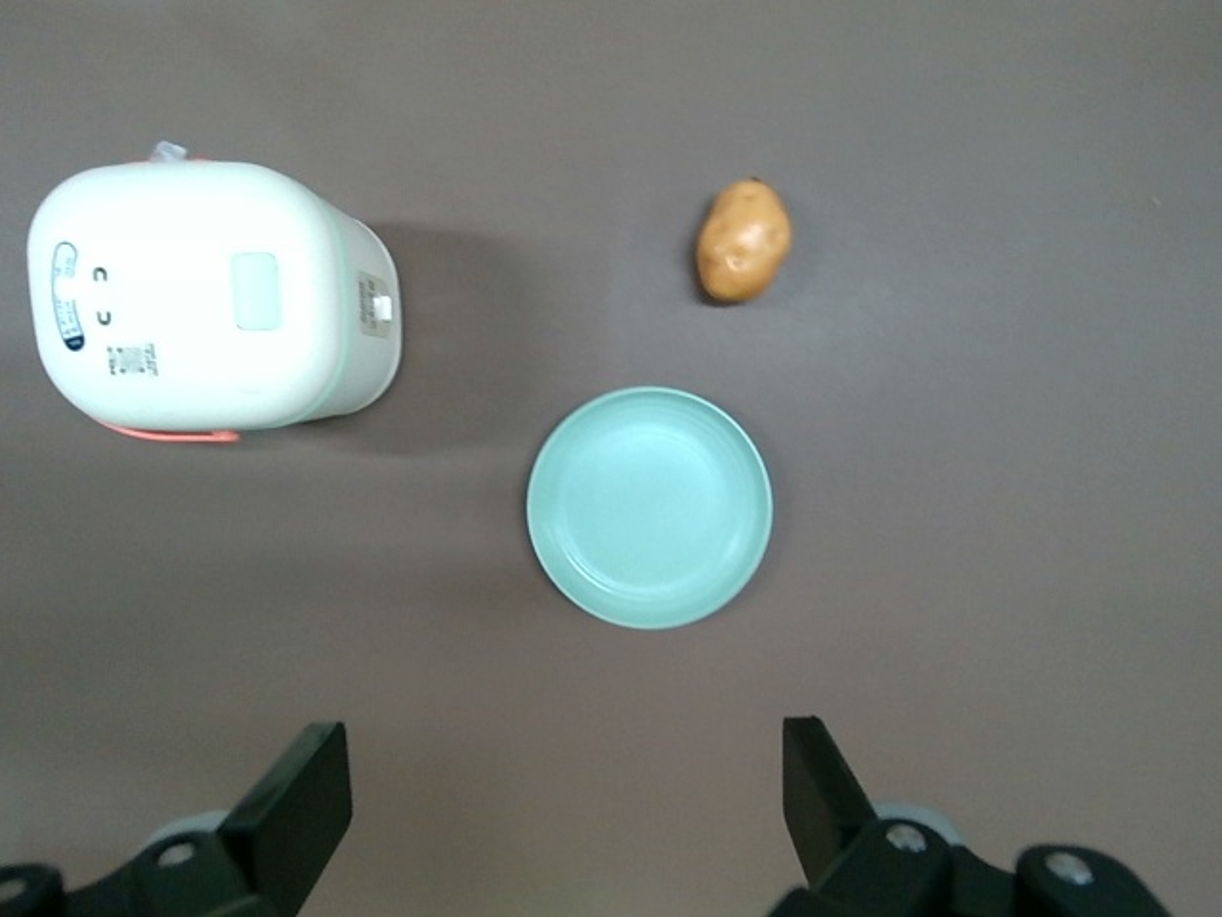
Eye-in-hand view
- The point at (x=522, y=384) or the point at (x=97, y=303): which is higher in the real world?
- It's the point at (x=97, y=303).
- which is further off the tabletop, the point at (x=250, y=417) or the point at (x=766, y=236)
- It's the point at (x=250, y=417).
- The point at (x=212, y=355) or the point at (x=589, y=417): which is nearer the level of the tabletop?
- It's the point at (x=589, y=417).
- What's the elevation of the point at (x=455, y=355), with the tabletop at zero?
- It's 0.0 in up.
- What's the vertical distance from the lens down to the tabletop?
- It's 24.1 in up.
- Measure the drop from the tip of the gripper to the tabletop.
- The tips are 18.2 in up.
